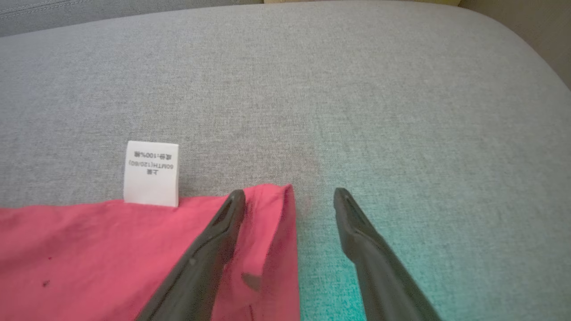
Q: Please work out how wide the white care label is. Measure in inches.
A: 1.0 inches
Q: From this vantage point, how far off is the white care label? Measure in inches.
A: 4.3 inches
